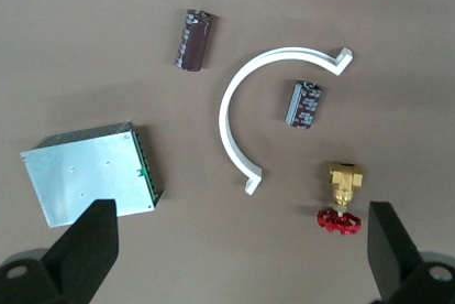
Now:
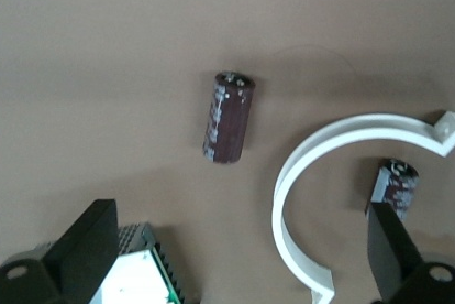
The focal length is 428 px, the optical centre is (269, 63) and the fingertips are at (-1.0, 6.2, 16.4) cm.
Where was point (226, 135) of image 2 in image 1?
[191, 51]
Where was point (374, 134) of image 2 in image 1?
[293, 56]
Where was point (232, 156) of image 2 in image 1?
[194, 67]
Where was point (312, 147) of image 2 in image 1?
[251, 64]
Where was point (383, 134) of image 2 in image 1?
[298, 57]
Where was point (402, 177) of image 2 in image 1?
[310, 89]
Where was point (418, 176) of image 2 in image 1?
[321, 91]
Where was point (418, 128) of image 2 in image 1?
[323, 57]
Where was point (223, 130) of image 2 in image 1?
[189, 47]
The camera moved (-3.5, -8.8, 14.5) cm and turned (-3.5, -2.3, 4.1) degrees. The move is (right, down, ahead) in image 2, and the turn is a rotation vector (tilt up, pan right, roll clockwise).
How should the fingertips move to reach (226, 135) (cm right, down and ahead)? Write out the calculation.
Same point in image 1: (191, 51)
Lens distortion: small
Corrected for the turn = (191, 51) rotated by (3.5, 2.3, -4.1) degrees = (207, 30)
Disparity in y = 30 - 135 = -105 px
Pixels from centre = 30 - 63 = -33 px
Depth = (focal length * move down - pixels from centre * move ahead) / disparity = (428 * (-8.8) - (-33) * 14.5) / (-105) = (-3766.4 - (-478.5)) / (-105) = -3287.9 / (-105) = 31.3 cm
Right of the camera = (x - centre x) * depth / focal length = (226 - 269) * 31.3 / 428 = -3.1 cm
Down from the camera = (y - centre y) * depth / focal length = (135 - 63) * 31.3 / 428 = 5.3 cm
From the fingertips = (right, down, depth) - fingertips = (-3.1, 5.3, 31.3) - (-1.0, 6.2, 16.4) = (-2.1, -0.9, 14.9) cm
Between the fingers? no
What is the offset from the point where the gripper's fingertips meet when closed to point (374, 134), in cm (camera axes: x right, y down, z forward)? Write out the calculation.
Same point in image 1: (293, 56)
Lens distortion: small
Corrected for the turn = (293, 56) rotated by (3.5, 2.3, -4.1) degrees = (309, 27)
Disparity in y = 27 - 134 = -107 px
Pixels from centre = 27 - 63 = -36 px
Depth = (focal length * move down - pixels from centre * move ahead) / disparity = (428 * (-8.8) - (-36) * 14.5) / (-107) = (-3766.4 - (-522)) / (-107) = -3244.4 / (-107) = 30.3 cm
Right of the camera = (x - centre x) * depth / focal length = (374 - 269) * 30.3 / 428 = 7.4 cm
Down from the camera = (y - centre y) * depth / focal length = (134 - 63) * 30.3 / 428 = 5.0 cm
From the fingertips = (right, down, depth) - fingertips = (7.4, 5.0, 30.3) - (-1.0, 6.2, 16.4) = (8.4, -1.2, 13.9) cm
Between the fingers? no
